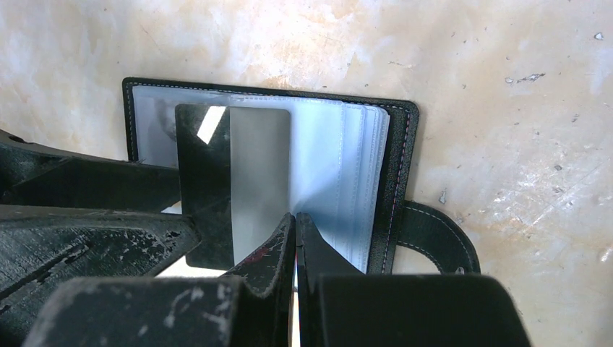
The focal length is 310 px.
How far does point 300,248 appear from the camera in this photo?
99 mm

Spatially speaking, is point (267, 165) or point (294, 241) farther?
point (267, 165)

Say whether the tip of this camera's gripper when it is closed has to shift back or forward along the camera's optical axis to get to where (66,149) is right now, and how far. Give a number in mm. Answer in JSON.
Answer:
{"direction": "forward", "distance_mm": 72}

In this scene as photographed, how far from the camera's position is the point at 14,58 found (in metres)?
0.218

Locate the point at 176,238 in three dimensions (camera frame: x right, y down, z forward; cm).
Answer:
(-4.8, 2.3, 11.6)

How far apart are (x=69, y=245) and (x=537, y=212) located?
0.166m

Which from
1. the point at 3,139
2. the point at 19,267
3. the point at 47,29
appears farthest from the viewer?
the point at 47,29

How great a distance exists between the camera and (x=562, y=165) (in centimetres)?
11.1

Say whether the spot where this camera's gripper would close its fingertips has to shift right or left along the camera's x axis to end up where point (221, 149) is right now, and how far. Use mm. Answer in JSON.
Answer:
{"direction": "left", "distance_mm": 37}

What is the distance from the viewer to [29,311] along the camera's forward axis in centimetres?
10.1

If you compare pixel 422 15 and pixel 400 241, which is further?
pixel 400 241

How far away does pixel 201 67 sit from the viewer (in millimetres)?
160

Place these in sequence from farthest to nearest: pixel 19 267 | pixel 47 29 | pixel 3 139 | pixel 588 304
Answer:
pixel 47 29 → pixel 3 139 → pixel 588 304 → pixel 19 267

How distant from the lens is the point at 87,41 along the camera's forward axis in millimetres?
187

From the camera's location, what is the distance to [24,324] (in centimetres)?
10.2

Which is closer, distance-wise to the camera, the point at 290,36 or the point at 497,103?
the point at 497,103

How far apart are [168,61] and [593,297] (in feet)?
0.714

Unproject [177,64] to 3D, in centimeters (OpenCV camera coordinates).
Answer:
(-6.9, -5.9, 16.5)

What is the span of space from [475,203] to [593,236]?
0.040 meters

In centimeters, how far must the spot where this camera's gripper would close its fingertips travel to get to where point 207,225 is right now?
5.1

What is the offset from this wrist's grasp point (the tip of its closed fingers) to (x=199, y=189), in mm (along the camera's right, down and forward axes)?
(-52, -13, 12)

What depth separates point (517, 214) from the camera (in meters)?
0.120

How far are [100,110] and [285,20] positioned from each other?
0.458 ft

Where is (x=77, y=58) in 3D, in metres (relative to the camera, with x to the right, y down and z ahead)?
(-0.144, -0.073, 0.194)

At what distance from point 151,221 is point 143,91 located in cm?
9.4

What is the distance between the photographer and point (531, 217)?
0.118 m

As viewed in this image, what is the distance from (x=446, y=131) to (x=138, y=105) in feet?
0.522
